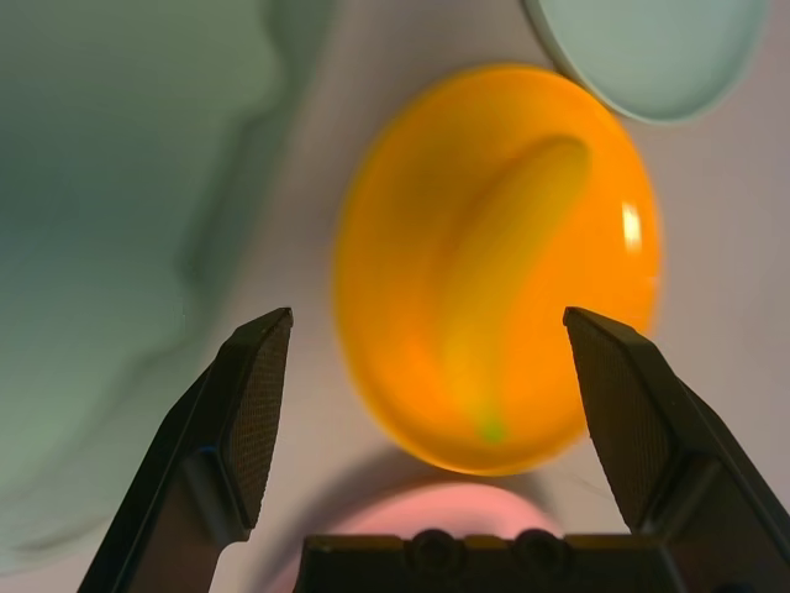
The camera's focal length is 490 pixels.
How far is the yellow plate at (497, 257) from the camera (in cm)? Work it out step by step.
Physical span ≈ 19.7 cm
Edges: (387, 429), (598, 102)
Span in pixels = sqrt((598 - 387)^2 + (429 - 102)^2) = 389 px
Depth = focal length * physical span / span in pixels = 490 * 19.7 / 389 = 24.8 cm
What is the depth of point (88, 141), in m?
0.169
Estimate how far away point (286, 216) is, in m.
0.204
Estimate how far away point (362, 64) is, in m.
0.209
